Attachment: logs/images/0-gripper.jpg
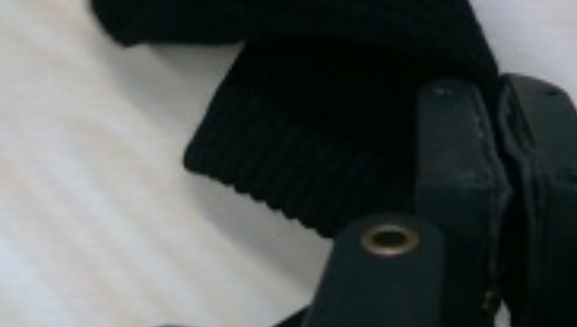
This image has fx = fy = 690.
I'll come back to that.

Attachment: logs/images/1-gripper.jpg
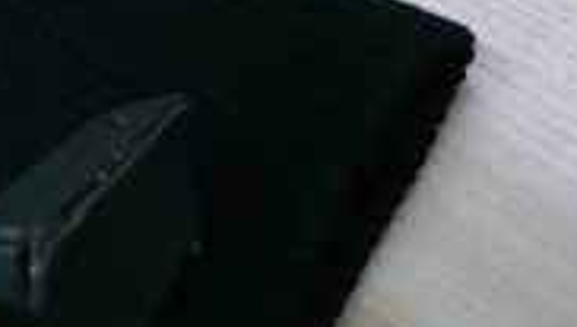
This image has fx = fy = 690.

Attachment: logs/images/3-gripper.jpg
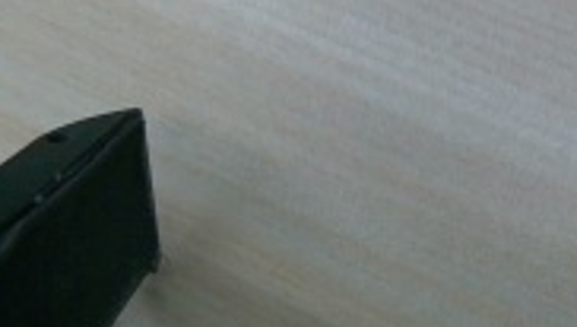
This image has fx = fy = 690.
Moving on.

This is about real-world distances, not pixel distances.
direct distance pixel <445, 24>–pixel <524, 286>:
0.045 m
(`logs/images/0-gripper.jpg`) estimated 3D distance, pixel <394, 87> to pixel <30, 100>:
0.084 m
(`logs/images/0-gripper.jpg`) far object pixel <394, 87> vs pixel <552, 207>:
pixel <394, 87>
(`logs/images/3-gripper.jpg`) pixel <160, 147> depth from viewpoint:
0.118 m
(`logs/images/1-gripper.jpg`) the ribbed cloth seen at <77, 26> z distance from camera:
0.108 m
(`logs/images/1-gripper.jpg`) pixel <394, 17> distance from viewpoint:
0.106 m
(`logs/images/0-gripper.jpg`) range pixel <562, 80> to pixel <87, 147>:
0.101 m
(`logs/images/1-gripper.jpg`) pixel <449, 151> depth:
0.107 m
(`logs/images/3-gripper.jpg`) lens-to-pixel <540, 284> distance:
0.101 m
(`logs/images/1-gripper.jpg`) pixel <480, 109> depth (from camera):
0.107 m
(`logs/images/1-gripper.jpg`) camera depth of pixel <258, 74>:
0.100 m
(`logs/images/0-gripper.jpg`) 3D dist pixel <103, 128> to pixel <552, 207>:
0.108 m
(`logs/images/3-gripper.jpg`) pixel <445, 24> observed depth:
0.114 m
